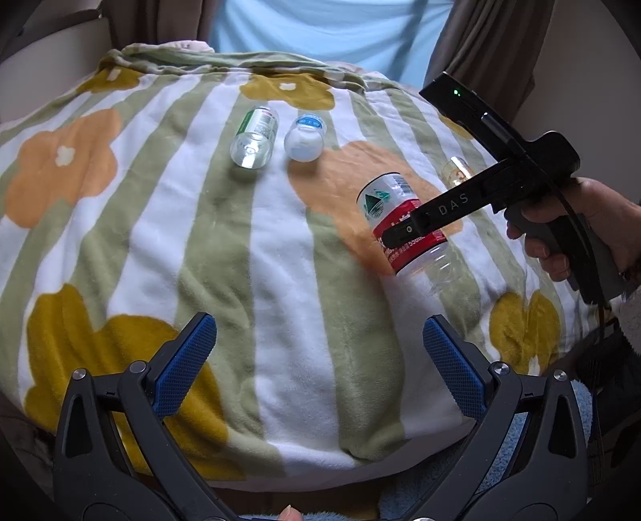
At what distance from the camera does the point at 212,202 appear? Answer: About 11.0 inches.
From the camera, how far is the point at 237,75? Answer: About 20.6 inches.
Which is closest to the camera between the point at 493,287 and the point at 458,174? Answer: The point at 493,287.
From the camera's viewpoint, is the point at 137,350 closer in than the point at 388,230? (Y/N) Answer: Y.
